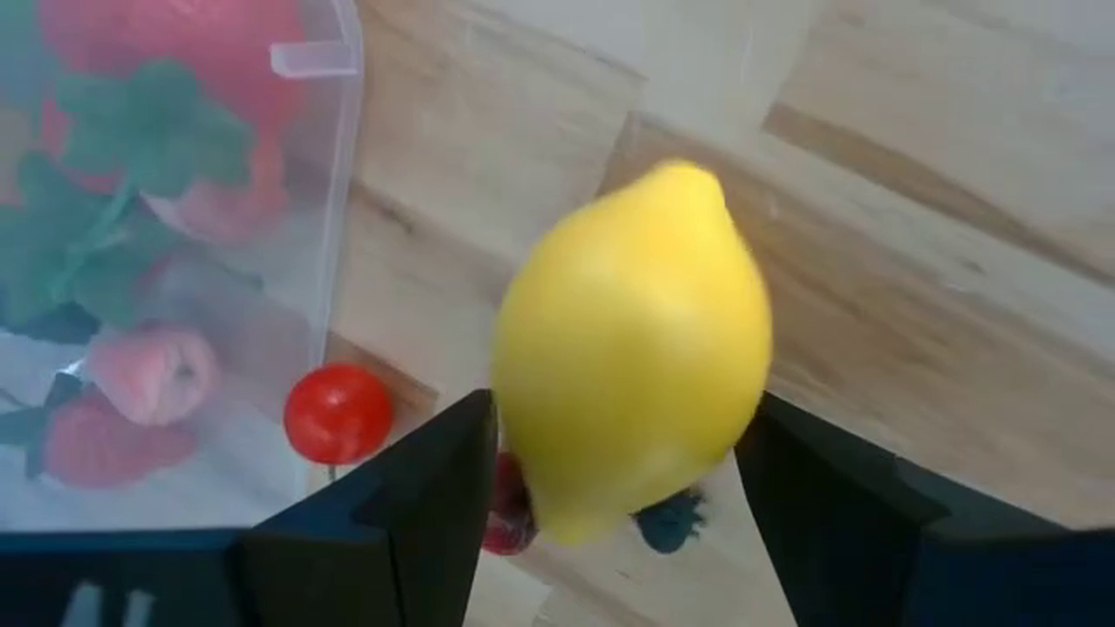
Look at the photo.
Before I do anything, I need to know how wide the lemon is.
(A) 5 cm
(B) 3 cm
=> (A) 5 cm
